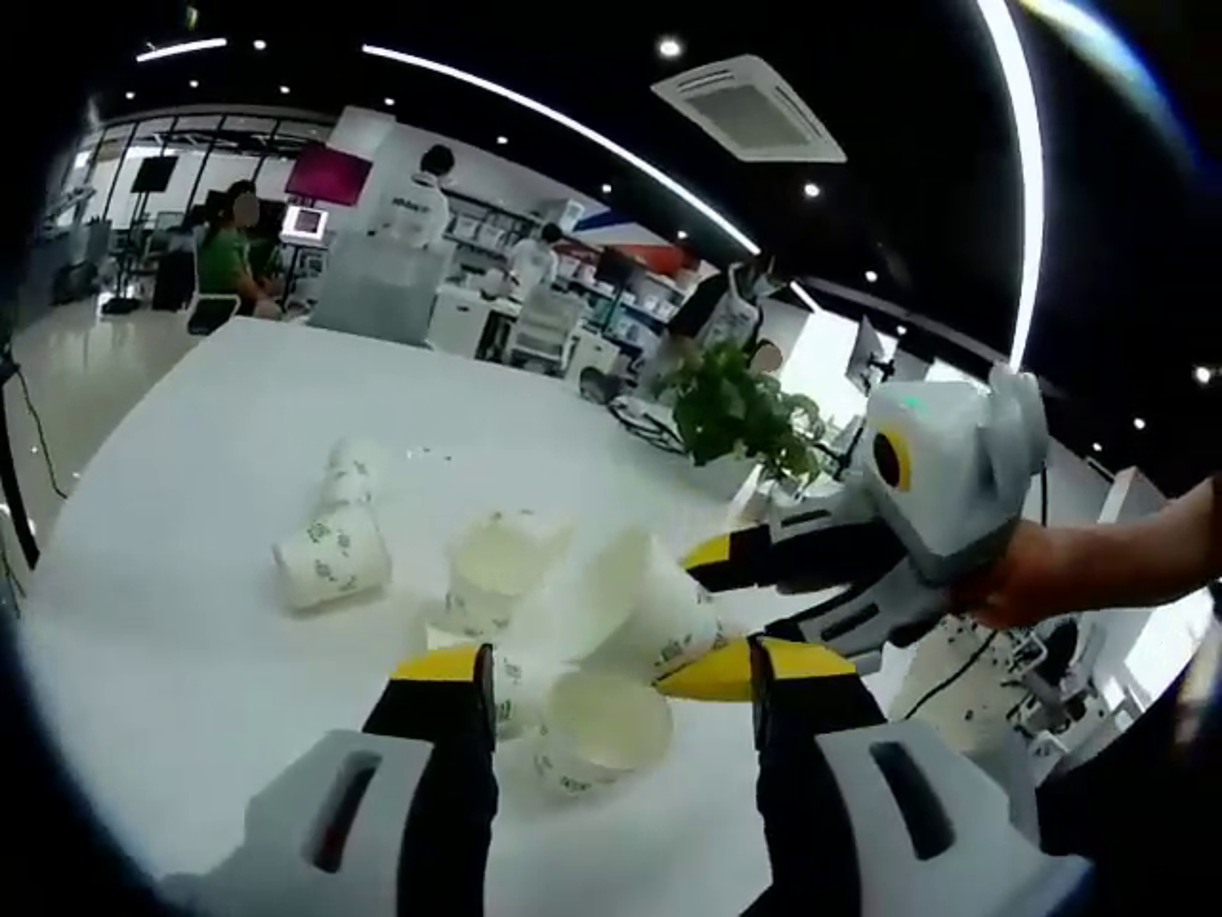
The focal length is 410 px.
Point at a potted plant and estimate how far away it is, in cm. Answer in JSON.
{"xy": [736, 411], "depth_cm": 77.5}
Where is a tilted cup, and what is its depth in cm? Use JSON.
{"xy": [640, 597], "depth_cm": 16.6}
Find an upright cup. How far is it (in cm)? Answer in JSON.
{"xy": [604, 728], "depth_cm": 17.9}
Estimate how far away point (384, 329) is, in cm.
120.9
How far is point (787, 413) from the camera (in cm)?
77.7
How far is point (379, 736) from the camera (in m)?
0.055
